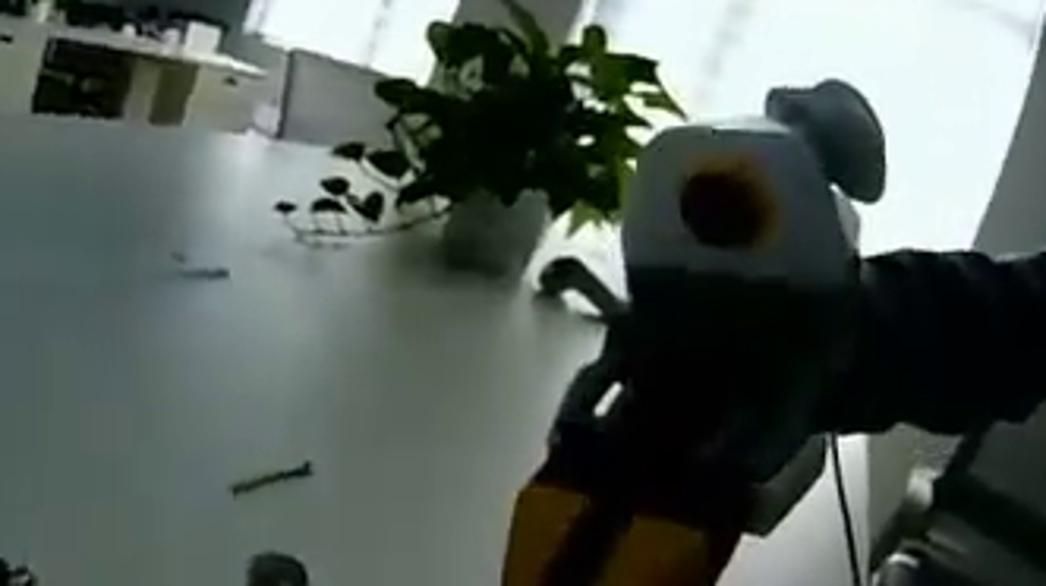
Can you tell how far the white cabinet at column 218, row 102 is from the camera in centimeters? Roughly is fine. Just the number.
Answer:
300
